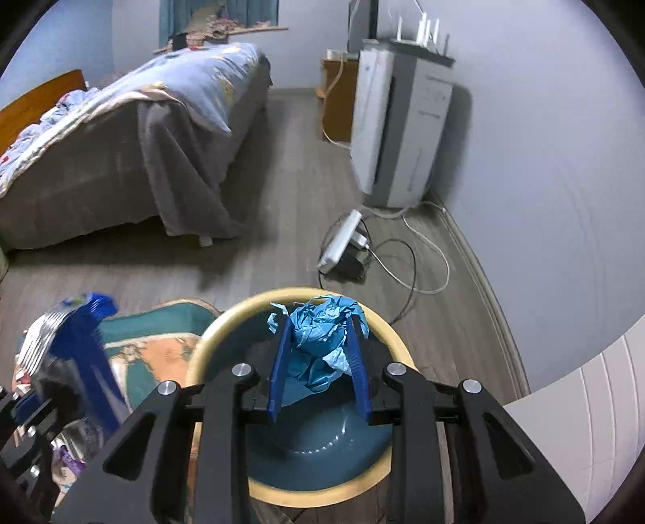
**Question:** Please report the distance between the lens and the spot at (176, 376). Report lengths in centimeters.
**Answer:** about 24.5 cm

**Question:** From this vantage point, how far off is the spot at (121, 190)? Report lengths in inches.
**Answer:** about 19.9 in

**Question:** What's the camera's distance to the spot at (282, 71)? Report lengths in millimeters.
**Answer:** about 2163 mm

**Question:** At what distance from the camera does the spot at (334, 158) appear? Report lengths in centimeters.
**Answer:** about 114.6 cm

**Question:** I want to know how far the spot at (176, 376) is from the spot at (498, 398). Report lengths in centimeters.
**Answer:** about 67.3 cm

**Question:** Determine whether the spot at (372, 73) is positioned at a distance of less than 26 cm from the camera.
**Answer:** no

